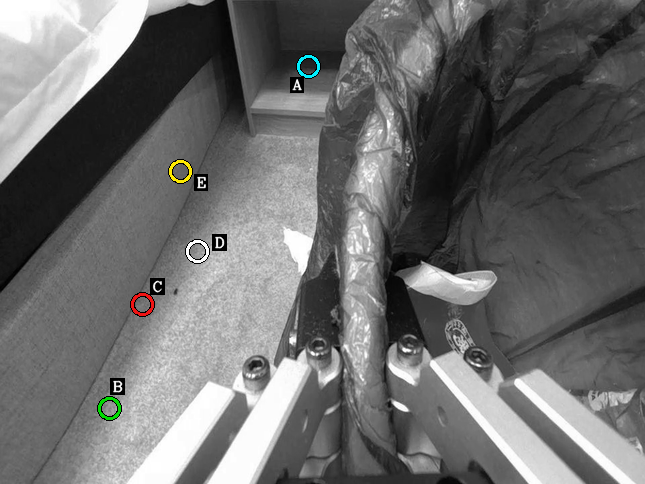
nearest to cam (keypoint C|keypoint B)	keypoint B
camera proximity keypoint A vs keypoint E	keypoint E
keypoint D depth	73.8 cm
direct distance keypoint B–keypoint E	41.9 cm
